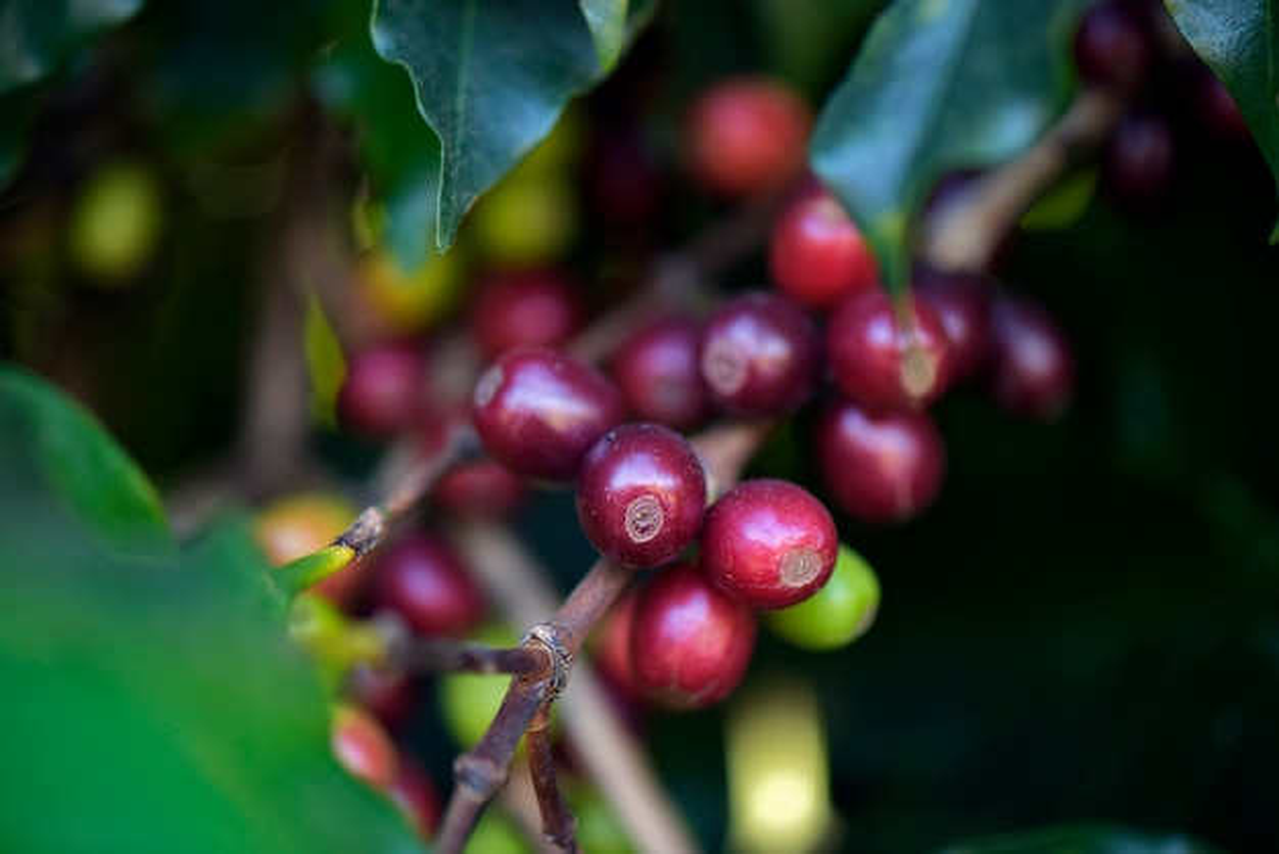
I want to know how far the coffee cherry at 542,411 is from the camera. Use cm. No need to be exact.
21 centimetres
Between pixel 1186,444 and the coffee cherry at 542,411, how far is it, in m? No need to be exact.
0.11 metres
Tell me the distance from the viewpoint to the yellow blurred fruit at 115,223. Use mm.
289 millimetres
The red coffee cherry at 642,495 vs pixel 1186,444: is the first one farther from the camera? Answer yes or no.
no
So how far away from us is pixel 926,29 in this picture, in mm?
216 millimetres
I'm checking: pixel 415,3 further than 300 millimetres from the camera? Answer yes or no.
no
